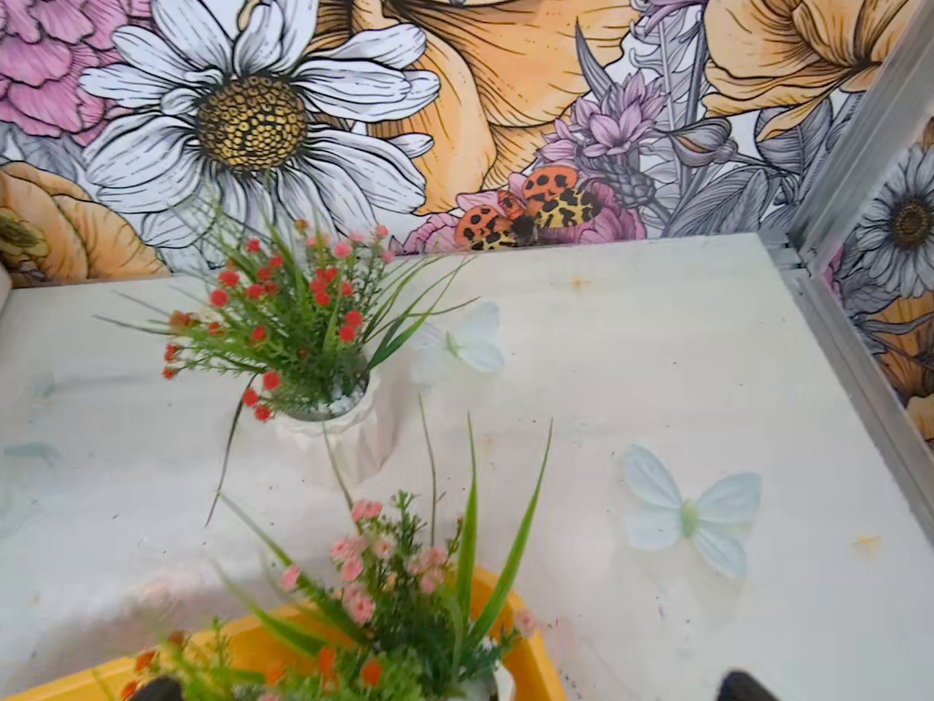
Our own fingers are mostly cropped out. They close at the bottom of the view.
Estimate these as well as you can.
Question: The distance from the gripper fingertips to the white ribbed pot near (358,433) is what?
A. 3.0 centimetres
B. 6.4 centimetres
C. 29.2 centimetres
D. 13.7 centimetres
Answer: C

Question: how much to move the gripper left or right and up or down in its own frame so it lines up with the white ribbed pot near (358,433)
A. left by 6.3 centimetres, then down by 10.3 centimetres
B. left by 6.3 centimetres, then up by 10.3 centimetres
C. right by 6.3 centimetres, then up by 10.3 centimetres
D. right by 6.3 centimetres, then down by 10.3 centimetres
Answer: A

